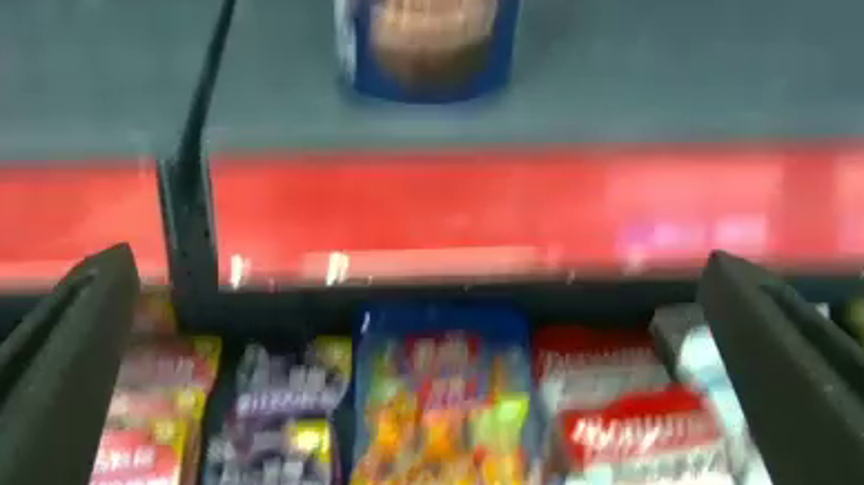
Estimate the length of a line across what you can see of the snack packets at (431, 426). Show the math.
Actual span ≈ 15.7 cm
Edges: (355, 426), (544, 426)
Span in pixels = 544 − 355 = 189 px
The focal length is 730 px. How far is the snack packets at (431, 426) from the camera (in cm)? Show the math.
Depth = focal length × actual span ÷ span in pixels = 730 × 15.7 ÷ 189 = 60.6 cm
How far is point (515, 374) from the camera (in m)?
0.63
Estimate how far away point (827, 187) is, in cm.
24.0
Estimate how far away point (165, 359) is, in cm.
67.0
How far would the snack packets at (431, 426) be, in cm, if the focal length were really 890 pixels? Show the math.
Depth = focal length × actual span ÷ span in pixels = 890 × 15.7 ÷ 189 = 73.9 cm
